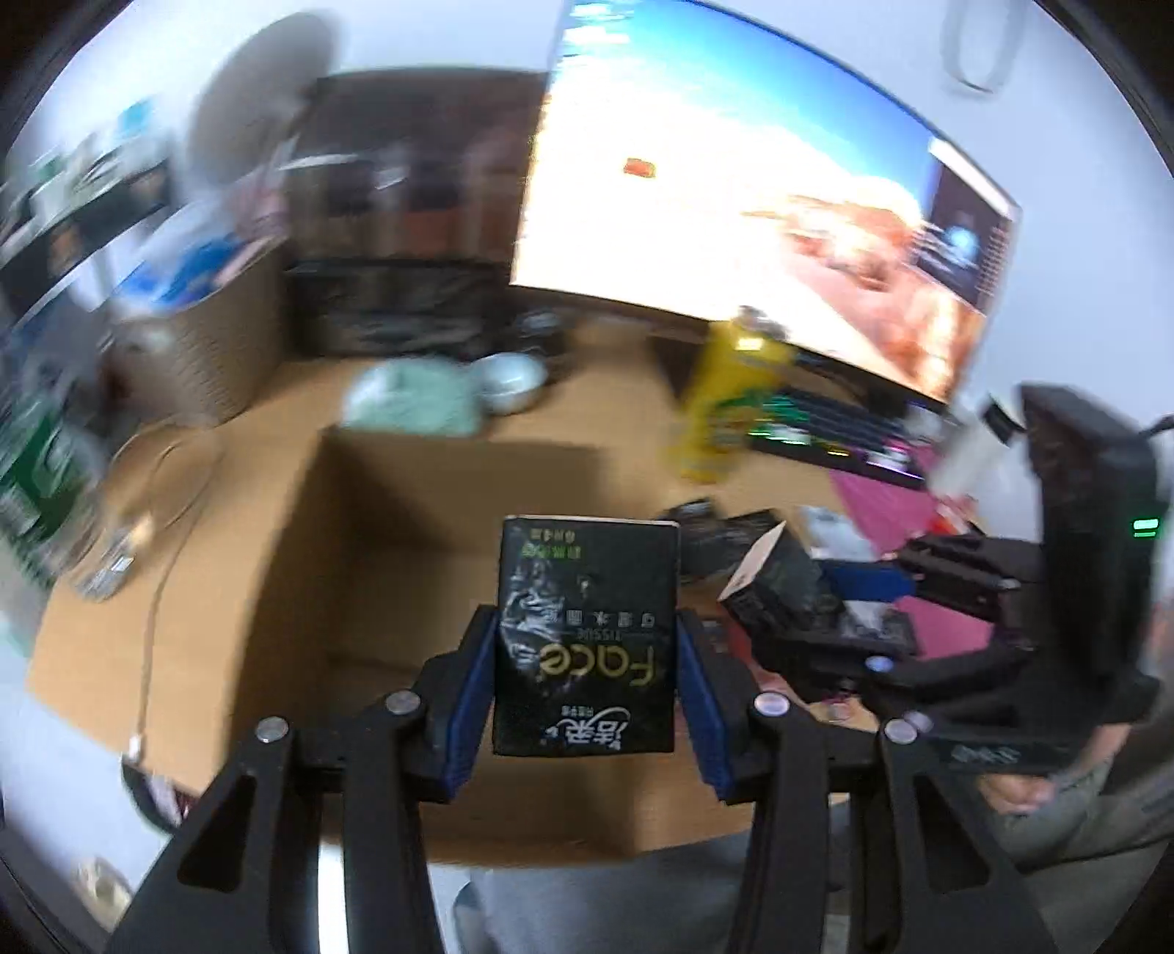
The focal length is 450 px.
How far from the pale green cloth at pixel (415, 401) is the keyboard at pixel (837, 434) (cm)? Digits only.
46.7
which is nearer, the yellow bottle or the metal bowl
yellow bottle
